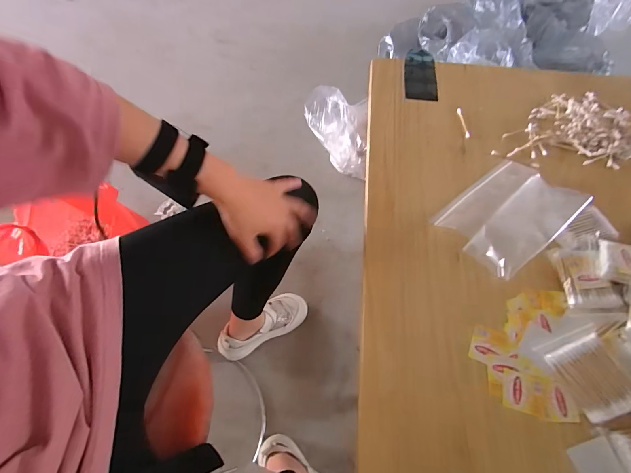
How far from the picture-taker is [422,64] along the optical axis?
66.5 cm

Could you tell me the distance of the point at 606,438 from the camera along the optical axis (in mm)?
331

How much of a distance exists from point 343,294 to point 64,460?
0.784 m

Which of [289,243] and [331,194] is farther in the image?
[331,194]

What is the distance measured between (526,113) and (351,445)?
0.822 meters

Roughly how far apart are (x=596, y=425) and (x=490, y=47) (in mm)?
1275

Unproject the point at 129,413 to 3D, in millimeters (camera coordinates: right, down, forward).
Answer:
(-222, 212, 390)

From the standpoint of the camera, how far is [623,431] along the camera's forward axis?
13.01 inches

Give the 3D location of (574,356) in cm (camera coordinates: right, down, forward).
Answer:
(28.3, 13.2, 35.7)

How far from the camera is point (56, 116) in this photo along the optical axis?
0.921 ft

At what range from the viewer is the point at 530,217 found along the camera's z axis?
0.443 metres

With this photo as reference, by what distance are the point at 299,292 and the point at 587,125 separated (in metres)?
0.773

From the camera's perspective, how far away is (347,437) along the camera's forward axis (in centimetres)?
81.6

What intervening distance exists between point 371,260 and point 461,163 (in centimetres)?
23.0

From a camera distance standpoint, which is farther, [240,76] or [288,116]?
[240,76]

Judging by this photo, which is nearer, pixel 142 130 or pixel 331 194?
pixel 142 130

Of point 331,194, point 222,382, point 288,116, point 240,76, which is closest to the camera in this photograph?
point 222,382

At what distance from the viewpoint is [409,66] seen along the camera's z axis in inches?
26.10

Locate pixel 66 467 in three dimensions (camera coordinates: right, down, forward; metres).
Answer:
(-0.216, 0.201, 0.283)

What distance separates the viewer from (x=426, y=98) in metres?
0.615

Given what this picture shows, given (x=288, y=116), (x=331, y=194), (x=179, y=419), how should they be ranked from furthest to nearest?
(x=288, y=116), (x=331, y=194), (x=179, y=419)

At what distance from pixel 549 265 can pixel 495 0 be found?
140.6 centimetres

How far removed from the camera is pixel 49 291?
0.338 m
